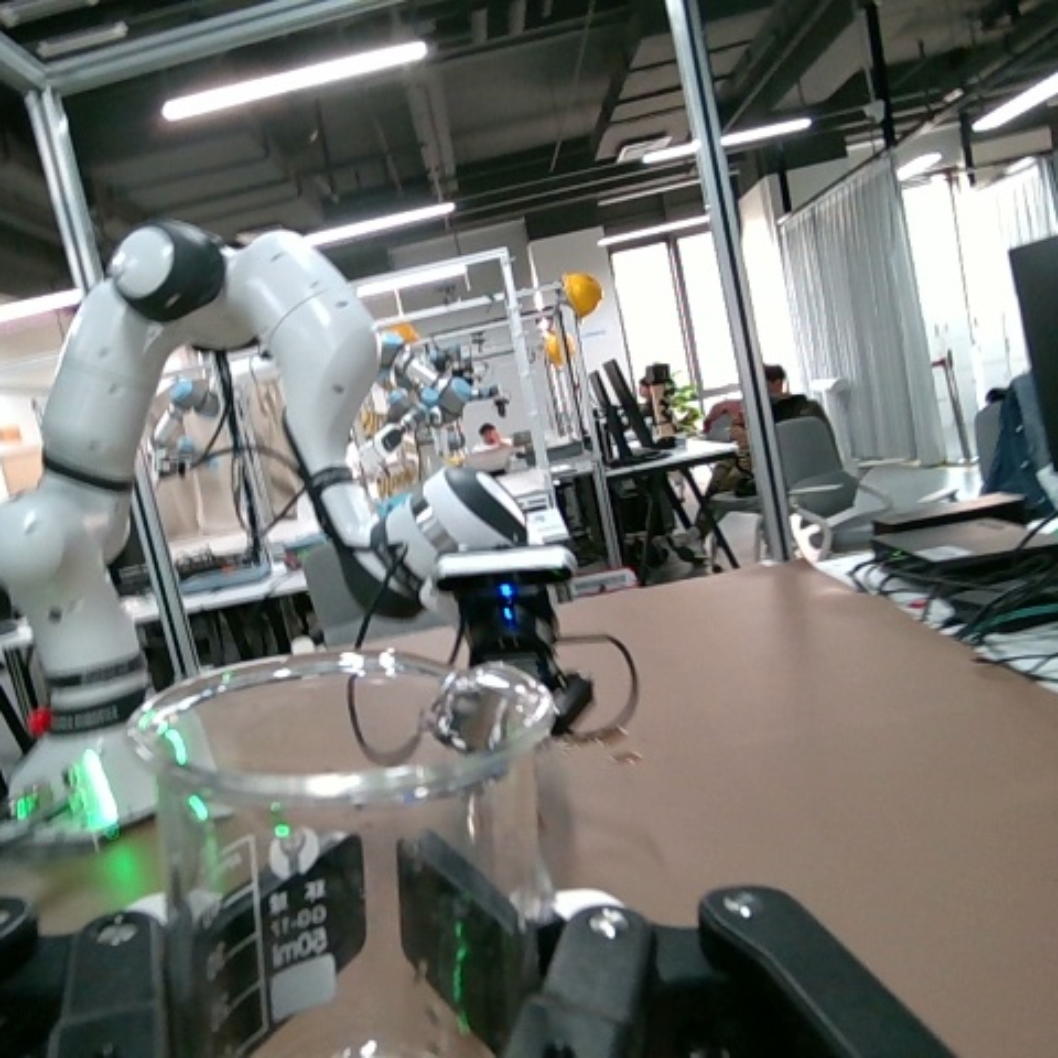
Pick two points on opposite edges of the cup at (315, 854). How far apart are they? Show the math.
Physical size ≈ 4.5 cm
Endpoints: (164, 854), (538, 854)
Apparent size = 538 - 164 = 374 px
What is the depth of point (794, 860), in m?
0.642
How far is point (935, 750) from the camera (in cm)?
76.5
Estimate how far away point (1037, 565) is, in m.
1.121
